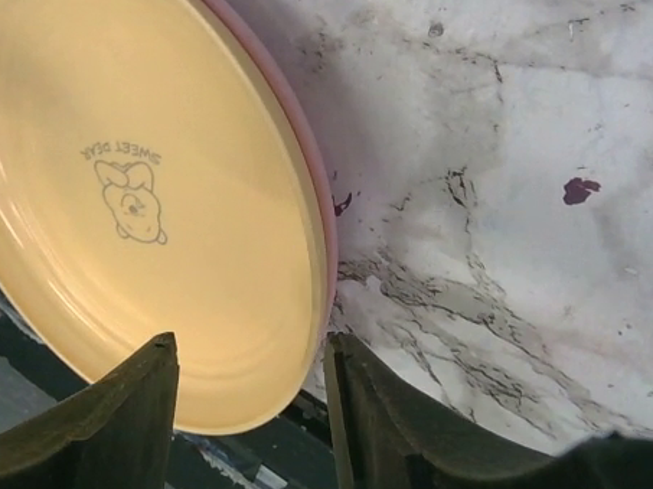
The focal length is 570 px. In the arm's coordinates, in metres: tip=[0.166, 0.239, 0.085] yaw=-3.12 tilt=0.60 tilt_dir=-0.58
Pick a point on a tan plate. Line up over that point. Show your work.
Tan plate: at (123, 168)
Where the gripper would land: (331, 263)
Error right in the picture ≈ -0.095 m
Error up in the picture ≈ 0.015 m
Picture right, in the arm's axes = (cos(yaw), sin(yaw)) = (cos(-3.12), sin(-3.12)) = (-1.000, -0.022)
Picture up, in the arm's axes = (-sin(yaw), cos(yaw)) = (0.022, -1.000)
Move = error right * picture right + error up * picture up = -0.095 * (-1.000, -0.022) + 0.015 * (0.022, -1.000) = (0.095, -0.013) m
Goal = tip + move = (0.166, 0.239) + (0.095, -0.013) = (0.261, 0.226) m
Distance to move = sqrt(0.095^2 + (-0.013)^2) = 0.096 m
Lined up before the move (within 0.02 m)? 0.096 >= 0.02, so no
